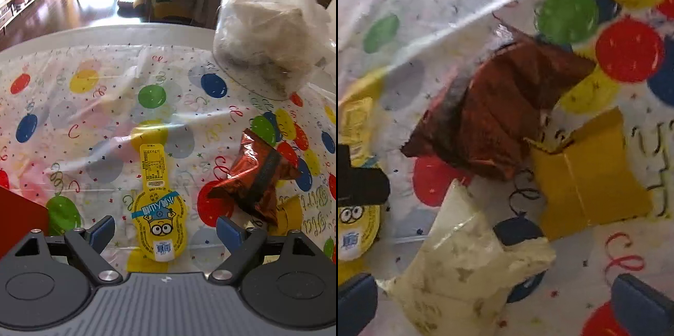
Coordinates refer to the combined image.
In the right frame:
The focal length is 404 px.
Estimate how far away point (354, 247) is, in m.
0.23
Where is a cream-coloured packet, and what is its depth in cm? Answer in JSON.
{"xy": [467, 276], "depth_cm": 16.4}
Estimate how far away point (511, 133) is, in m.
0.20
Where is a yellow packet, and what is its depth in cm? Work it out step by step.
Pixel: (586, 173)
Edge pixels: (569, 136), (601, 224)
Apparent size = sqrt((601 - 569)**2 + (224 - 136)**2) = 94 px
Actual size ~ 4.6 cm
Distance = focal length * actual size / apparent size = 404 * 4.6 / 94 = 19.8 cm
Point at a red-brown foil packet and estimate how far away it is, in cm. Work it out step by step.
Pixel: (500, 103)
Edge pixels: (455, 168), (544, 41)
Apparent size = sqrt((544 - 455)**2 + (168 - 41)**2) = 155 px
Actual size ~ 7.8 cm
Distance = focal length * actual size / apparent size = 404 * 7.8 / 155 = 20.3 cm
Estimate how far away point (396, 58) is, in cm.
29.8
